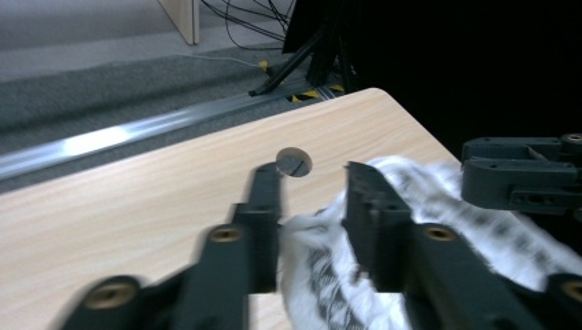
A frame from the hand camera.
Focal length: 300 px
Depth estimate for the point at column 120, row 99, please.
1.194m
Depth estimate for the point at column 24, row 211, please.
0.284m
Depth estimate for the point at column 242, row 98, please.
1.355m
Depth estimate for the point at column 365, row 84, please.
1.328m
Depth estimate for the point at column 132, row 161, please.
0.342m
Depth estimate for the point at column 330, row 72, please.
1.489m
